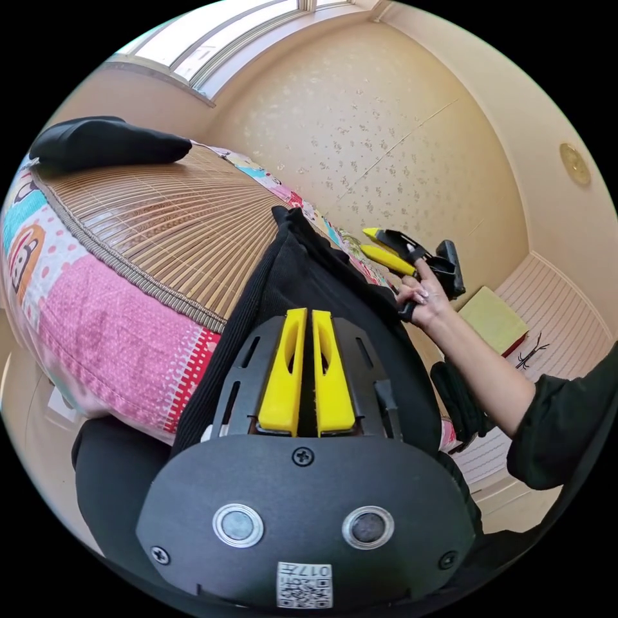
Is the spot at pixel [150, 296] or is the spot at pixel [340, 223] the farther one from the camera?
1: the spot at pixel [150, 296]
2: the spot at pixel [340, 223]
2
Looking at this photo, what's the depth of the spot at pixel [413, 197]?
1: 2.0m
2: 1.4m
2
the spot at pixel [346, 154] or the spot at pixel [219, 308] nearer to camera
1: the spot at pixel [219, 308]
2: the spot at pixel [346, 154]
1
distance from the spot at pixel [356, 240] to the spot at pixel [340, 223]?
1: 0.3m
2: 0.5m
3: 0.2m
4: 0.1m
1
